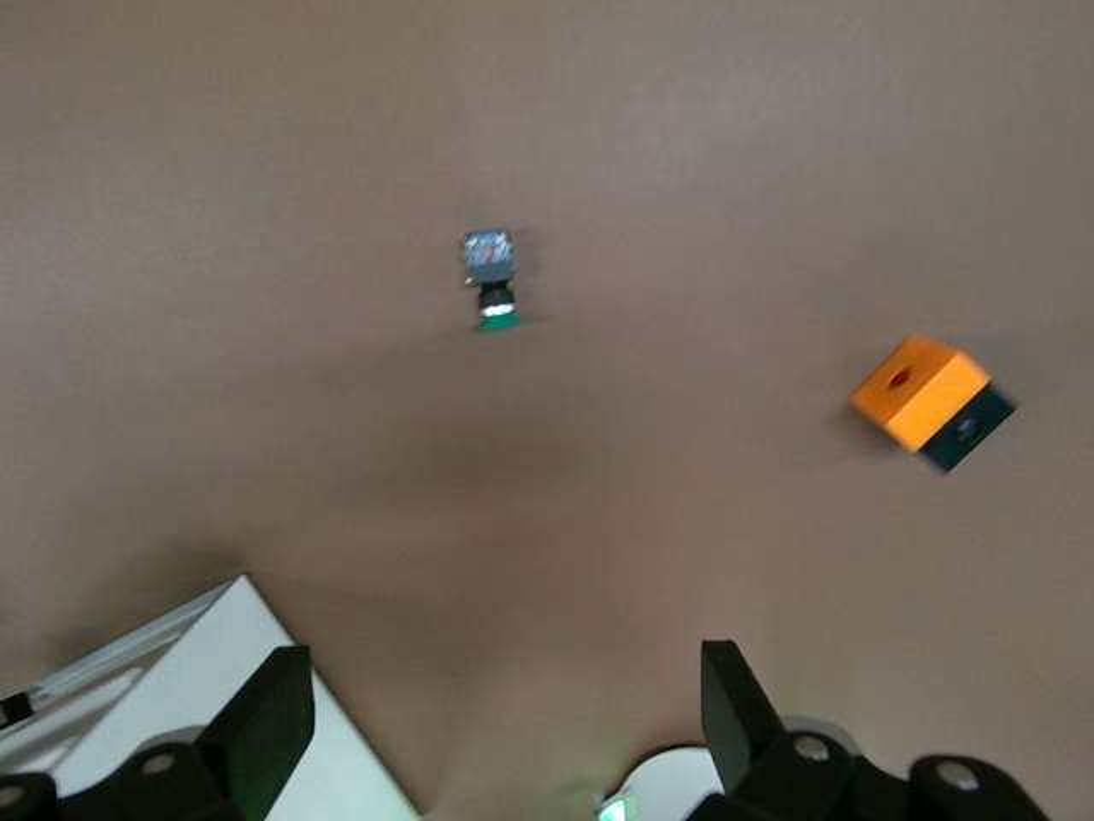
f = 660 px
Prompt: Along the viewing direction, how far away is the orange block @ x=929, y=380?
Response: Its depth is about 0.482 m.

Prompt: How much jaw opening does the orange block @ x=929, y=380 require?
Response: I'd say 0.075 m.

